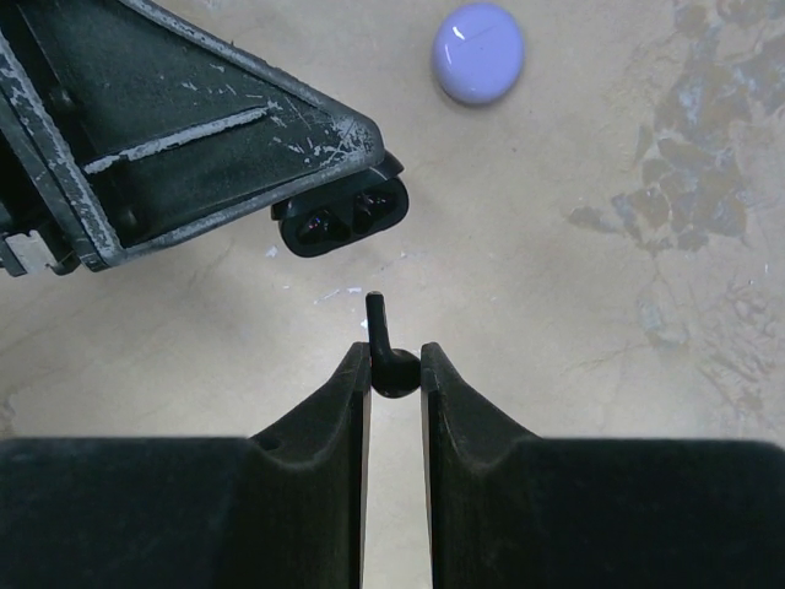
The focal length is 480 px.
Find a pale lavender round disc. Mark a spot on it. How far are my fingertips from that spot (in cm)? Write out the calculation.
Where the fingertips would meet: at (396, 352), depth ≈ 15.0 cm
Pale lavender round disc: at (478, 55), depth ≈ 25.3 cm
Forward = object depth - fingertip depth = 25.3 - 15.0 = 10.3 cm
Right of the fingertips ≈ 4.3 cm
Down from the fingertips ≈ -14.5 cm
Distance = √(forward² + right² + down²) = √(10.3² + 4.3² + (-14.5)²) = 18.3 cm
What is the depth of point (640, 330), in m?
0.315
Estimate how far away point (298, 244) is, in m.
0.173
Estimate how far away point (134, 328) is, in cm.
29.5
